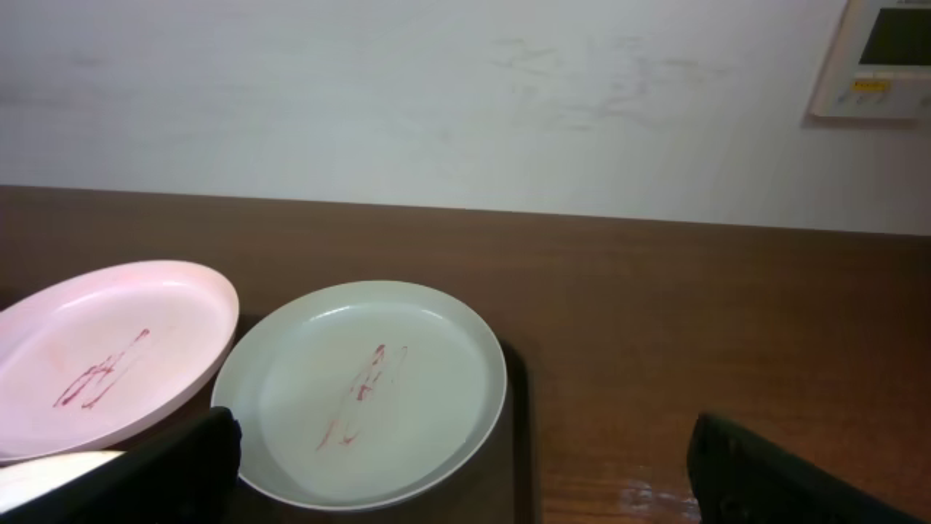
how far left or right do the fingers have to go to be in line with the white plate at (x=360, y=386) 71 millimetres left.
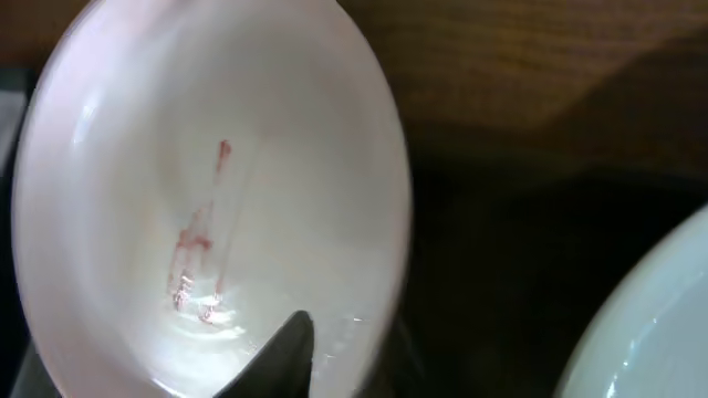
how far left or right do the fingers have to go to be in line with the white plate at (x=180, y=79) 73 millimetres left.
